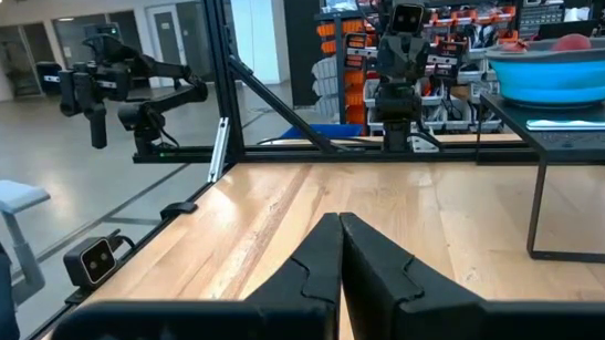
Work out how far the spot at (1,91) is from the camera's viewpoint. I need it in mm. 4558 mm
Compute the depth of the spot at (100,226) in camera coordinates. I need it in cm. 236.1 cm
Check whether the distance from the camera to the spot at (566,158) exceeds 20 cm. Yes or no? yes
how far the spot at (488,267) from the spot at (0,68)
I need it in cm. 600.2 cm
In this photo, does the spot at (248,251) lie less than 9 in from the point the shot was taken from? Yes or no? no
